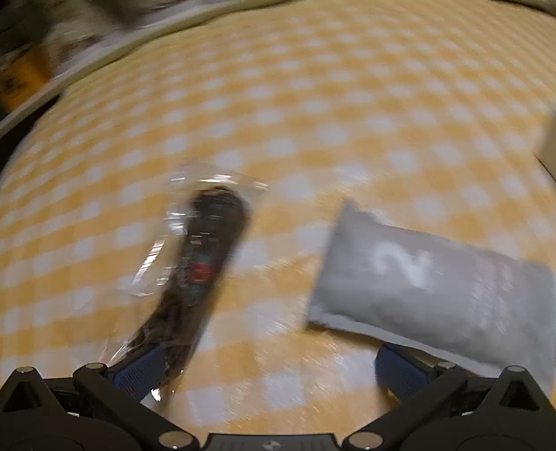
distance from camera to pixel (198, 354): 15.6 centimetres
pixel (138, 101) to pixel (198, 354) straight line: 27.6 centimetres
pixel (238, 116) compared to pixel (436, 328), nearer: pixel (436, 328)
pixel (54, 256) depth from viewpoint: 20.4 centimetres
